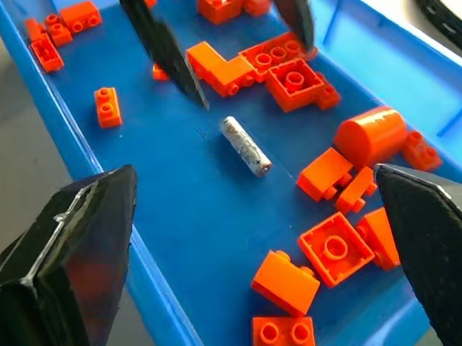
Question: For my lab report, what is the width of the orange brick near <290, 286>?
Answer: 0.028 m

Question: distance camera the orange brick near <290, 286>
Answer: 0.167 m

